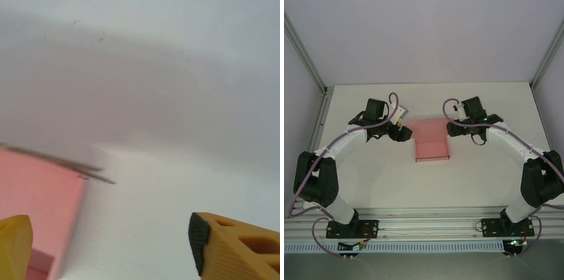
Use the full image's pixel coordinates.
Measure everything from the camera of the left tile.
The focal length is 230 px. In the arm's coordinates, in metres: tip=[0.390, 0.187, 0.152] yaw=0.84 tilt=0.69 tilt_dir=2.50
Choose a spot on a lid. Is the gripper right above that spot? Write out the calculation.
Lid: pixel (28, 152)
Going straight down, the gripper lands at: (122, 207)
Error right in the picture ≈ -0.099 m
Error up in the picture ≈ 0.056 m
Picture right, in the arm's axes = (cos(yaw), sin(yaw)) = (cos(0.84), sin(0.84)) = (0.667, 0.745)
Picture up, in the arm's axes = (-sin(yaw), cos(yaw)) = (-0.745, 0.667)
Move = error right * picture right + error up * picture up = -0.099 * (0.667, 0.745) + 0.056 * (-0.745, 0.667) = (-0.108, -0.036) m
New position = tip + move = (0.390, 0.187) + (-0.108, -0.036) = (0.282, 0.151) m
Length of the move = sqrt((-0.108)^2 + (-0.036)^2) = 0.114 m
Lined up (within 0.02 m)? 0.114 >= 0.02, so no
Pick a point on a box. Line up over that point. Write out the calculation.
Box: pixel (11, 186)
Going straight down, the gripper lands at: (122, 207)
Error right in the picture ≈ -0.115 m
Error up in the picture ≈ 0.020 m
Picture right, in the arm's axes = (cos(yaw), sin(yaw)) = (cos(0.84), sin(0.84)) = (0.667, 0.745)
Picture up, in the arm's axes = (-sin(yaw), cos(yaw)) = (-0.745, 0.667)
Move = error right * picture right + error up * picture up = -0.115 * (0.667, 0.745) + 0.020 * (-0.745, 0.667) = (-0.092, -0.072) m
New position = tip + move = (0.390, 0.187) + (-0.092, -0.072) = (0.298, 0.115) m
Length of the move = sqrt((-0.092)^2 + (-0.072)^2) = 0.117 m
Lined up before the move (within 0.02 m)? 0.117 >= 0.02, so no
